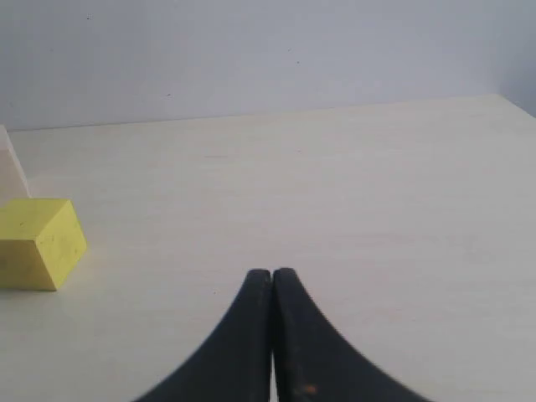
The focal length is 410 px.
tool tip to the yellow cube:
11.9 inches
